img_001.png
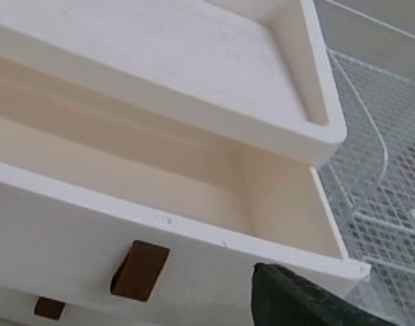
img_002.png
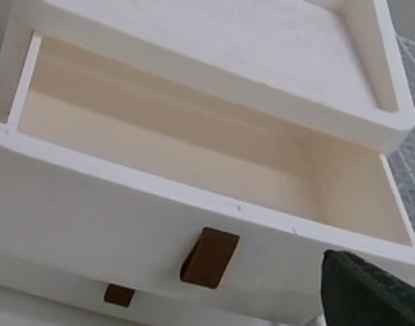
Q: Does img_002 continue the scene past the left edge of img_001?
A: yes
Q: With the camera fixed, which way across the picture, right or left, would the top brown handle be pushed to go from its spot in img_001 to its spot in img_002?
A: right
